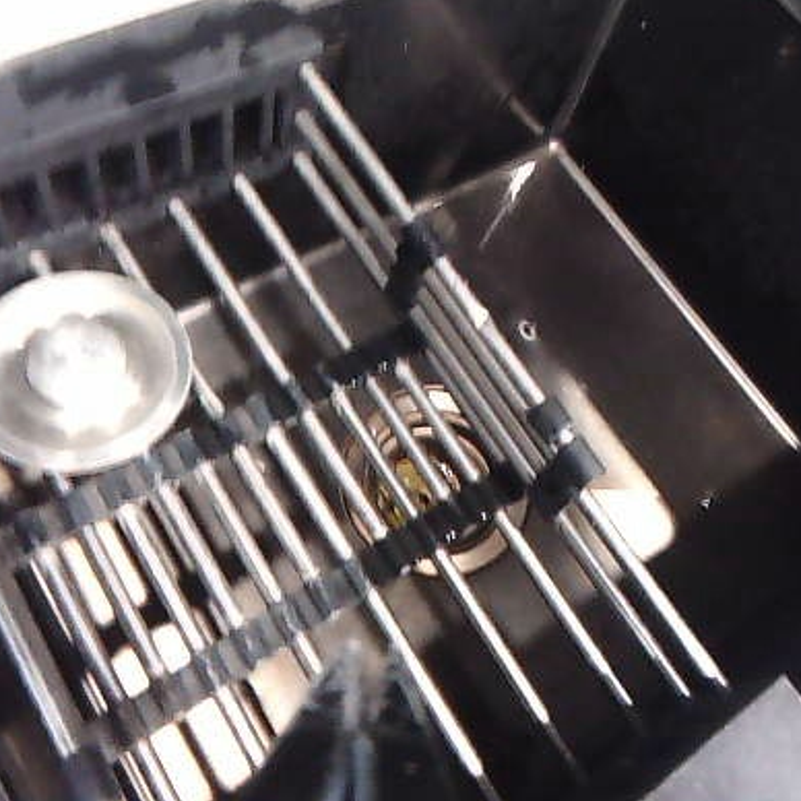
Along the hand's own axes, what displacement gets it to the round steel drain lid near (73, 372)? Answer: 14.5 cm to the left, 12.1 cm down and 24.5 cm forward.
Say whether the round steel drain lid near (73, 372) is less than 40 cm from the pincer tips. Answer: Yes.
